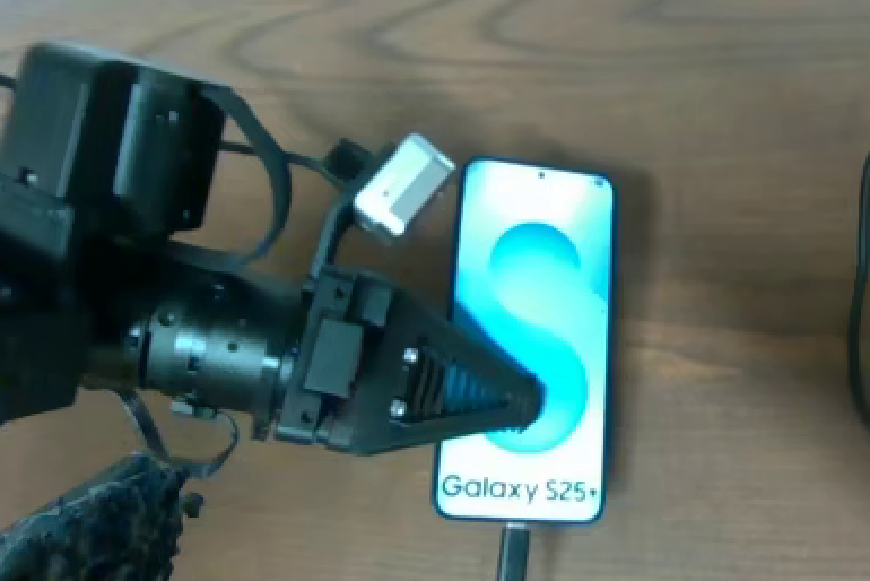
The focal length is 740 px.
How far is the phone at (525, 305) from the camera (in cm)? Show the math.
Physical size ≈ 16.1 cm
Edges: (518, 518), (531, 166)
Apparent size = √((531 − 518)² + (518 − 166)²) = 352 px
Distance from the camera = focal length × physical size ÷ apparent size = 740 × 16.1 ÷ 352 = 33.8 cm
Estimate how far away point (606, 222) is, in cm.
35.5
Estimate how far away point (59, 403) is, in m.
0.249
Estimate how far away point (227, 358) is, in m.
0.269
